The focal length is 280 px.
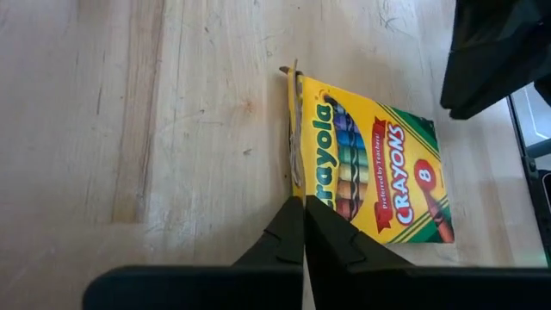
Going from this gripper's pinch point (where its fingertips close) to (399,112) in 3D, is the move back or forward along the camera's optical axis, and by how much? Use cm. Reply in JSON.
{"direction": "forward", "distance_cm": 3.3}

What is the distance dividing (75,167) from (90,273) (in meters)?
0.028

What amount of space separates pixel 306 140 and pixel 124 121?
0.063 metres

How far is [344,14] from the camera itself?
153 mm

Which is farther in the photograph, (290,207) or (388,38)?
(388,38)

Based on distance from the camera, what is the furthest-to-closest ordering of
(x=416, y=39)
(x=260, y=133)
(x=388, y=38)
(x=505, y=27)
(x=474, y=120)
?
(x=474, y=120)
(x=416, y=39)
(x=388, y=38)
(x=505, y=27)
(x=260, y=133)

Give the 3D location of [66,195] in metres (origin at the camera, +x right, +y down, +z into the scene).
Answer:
(-0.054, 0.010, 0.071)

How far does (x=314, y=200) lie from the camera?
10.0 centimetres

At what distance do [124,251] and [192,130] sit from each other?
0.041 m

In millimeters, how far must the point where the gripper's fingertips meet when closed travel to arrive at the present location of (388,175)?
45

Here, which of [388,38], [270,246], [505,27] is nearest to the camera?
[270,246]

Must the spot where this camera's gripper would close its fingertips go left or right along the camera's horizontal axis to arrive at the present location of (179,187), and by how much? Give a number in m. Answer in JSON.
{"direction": "left", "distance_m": 0.041}

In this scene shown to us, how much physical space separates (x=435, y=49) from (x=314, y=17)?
0.120 meters

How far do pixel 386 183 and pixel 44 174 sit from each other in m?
0.121

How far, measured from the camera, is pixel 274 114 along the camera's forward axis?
0.112m

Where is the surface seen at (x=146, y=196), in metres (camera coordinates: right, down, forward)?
(-0.038, 0.011, 0.081)

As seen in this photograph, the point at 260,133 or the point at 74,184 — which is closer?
the point at 74,184

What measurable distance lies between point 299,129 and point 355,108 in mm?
33

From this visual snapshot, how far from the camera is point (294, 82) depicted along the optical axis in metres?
0.115

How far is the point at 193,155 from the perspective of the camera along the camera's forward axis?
0.298ft

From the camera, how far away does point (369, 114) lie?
13.0 centimetres

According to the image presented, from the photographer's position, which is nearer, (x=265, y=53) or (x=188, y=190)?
(x=188, y=190)

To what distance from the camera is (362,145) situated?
0.122 m

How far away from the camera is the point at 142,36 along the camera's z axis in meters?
0.090

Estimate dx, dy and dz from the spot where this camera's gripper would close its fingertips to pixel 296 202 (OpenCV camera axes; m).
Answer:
(-0.004, -0.003, -0.012)

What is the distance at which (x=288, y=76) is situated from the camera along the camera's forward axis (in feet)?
0.387

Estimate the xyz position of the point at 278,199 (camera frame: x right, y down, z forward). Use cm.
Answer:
(0.0, 1.6, 10.5)
